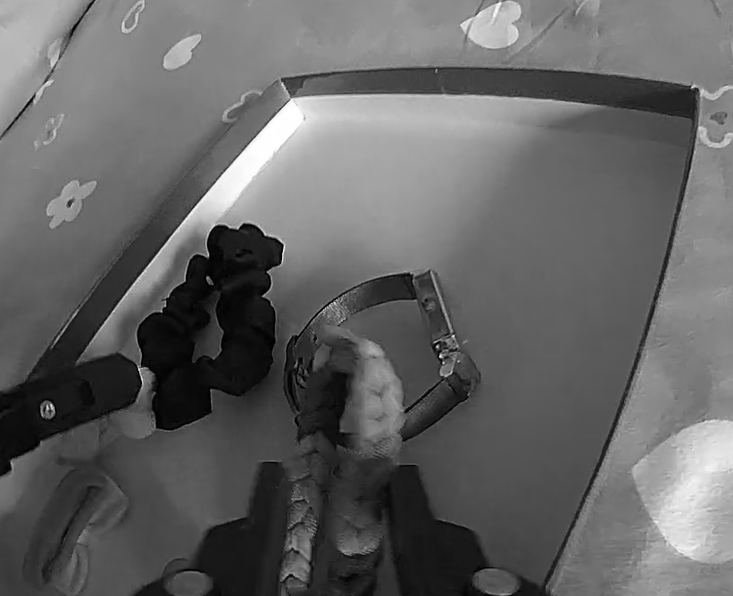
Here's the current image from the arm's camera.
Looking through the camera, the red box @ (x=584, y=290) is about 16 cm away.
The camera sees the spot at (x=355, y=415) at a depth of 13 cm.
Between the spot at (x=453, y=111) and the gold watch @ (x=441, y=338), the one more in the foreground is the gold watch @ (x=441, y=338).
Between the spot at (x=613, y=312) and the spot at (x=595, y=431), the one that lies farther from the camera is the spot at (x=613, y=312).
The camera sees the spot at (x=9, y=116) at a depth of 48 cm.
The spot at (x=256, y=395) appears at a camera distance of 19 cm.
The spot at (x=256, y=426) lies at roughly 18 cm from the camera.
